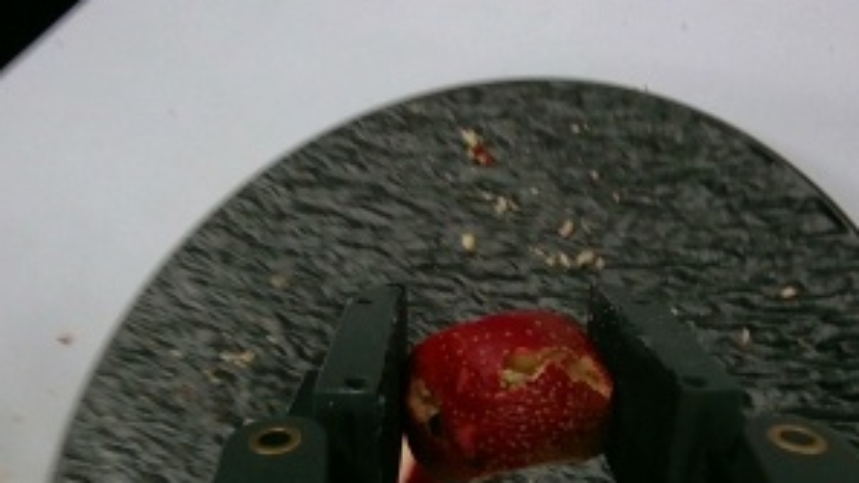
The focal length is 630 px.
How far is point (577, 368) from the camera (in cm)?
8.5
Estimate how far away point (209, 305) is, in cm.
19.5
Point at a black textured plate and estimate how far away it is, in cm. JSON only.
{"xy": [707, 227], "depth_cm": 14.9}
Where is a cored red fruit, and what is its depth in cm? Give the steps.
Pixel: (510, 389)
Edges: (492, 317), (521, 468)
Span in pixels = √((521 - 492)² + (468 - 317)²) = 154 px
Physical span ≈ 2.1 cm
Depth = focal length × physical span / span in pixels = 630 × 2.1 / 154 = 8.6 cm
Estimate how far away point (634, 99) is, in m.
0.17
